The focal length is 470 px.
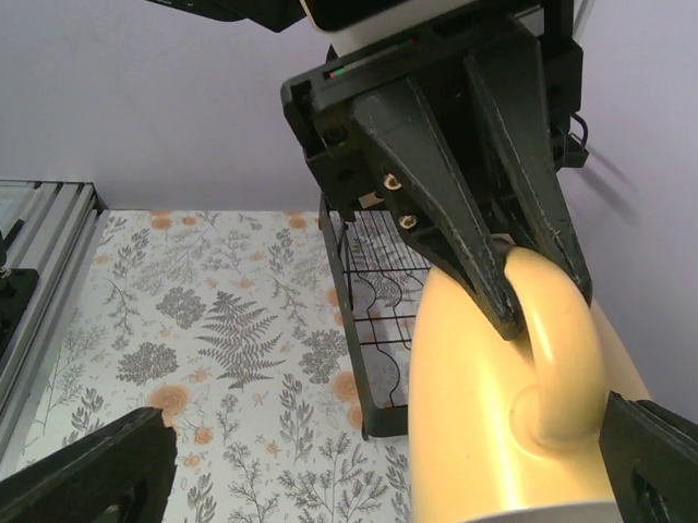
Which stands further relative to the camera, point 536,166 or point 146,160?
point 146,160

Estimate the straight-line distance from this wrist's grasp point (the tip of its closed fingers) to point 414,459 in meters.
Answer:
0.057

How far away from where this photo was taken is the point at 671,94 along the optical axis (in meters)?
0.533

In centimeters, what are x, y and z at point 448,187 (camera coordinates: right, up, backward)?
(2.8, 2.0, -12.8)

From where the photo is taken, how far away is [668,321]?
0.544m

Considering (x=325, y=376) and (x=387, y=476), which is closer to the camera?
(x=387, y=476)

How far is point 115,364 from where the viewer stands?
1.766 ft

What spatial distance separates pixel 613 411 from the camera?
89 millimetres

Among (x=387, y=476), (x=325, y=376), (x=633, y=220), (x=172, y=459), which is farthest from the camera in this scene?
(x=633, y=220)

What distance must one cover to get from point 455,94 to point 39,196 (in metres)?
0.779

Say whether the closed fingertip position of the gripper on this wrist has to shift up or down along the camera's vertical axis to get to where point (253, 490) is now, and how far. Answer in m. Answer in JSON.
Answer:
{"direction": "down", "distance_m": 0.182}

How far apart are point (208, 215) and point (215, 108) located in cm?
16.3

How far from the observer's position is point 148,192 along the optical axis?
31.77 inches

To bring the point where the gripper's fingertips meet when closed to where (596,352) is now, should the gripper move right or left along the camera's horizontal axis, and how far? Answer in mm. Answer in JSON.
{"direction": "right", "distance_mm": 41}

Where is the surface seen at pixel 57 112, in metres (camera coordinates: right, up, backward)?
(-0.417, 0.214, -0.706)

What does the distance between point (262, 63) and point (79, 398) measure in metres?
0.492

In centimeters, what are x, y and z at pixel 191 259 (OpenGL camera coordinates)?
(-22.0, 0.2, -67.9)

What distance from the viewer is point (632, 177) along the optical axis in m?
0.597

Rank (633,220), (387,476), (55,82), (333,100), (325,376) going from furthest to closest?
(55,82)
(633,220)
(325,376)
(387,476)
(333,100)

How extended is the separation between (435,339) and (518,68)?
86mm

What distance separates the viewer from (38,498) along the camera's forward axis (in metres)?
0.065

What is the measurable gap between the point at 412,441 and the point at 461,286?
0.053m

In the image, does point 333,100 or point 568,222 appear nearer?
point 568,222

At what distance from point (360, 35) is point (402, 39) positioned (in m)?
0.014

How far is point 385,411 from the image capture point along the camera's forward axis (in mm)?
442

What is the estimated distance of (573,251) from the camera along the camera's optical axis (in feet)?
0.365

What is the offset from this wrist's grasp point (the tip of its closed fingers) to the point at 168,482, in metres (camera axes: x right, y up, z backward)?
(-0.047, -0.011, -0.005)
